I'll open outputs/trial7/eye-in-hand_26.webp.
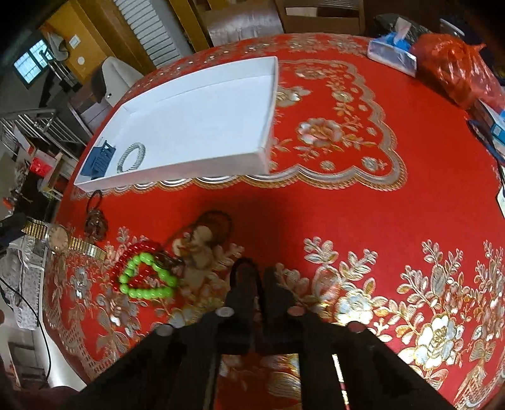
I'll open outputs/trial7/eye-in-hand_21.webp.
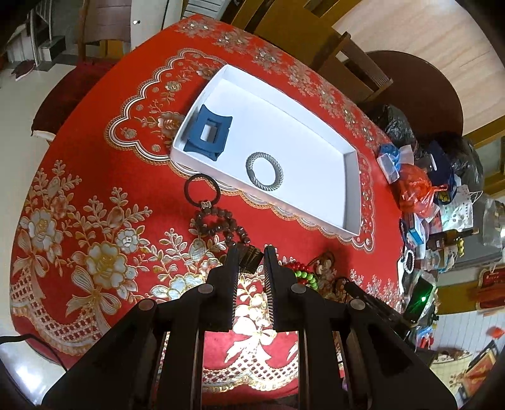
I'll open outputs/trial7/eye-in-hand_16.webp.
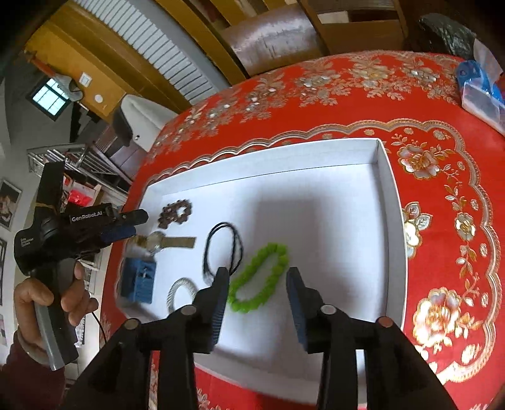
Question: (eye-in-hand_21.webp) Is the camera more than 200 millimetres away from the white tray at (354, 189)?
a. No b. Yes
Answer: b.

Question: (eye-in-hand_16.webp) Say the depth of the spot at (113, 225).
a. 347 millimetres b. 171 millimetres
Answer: b.

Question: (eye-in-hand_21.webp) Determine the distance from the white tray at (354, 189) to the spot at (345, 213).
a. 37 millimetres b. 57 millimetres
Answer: b.

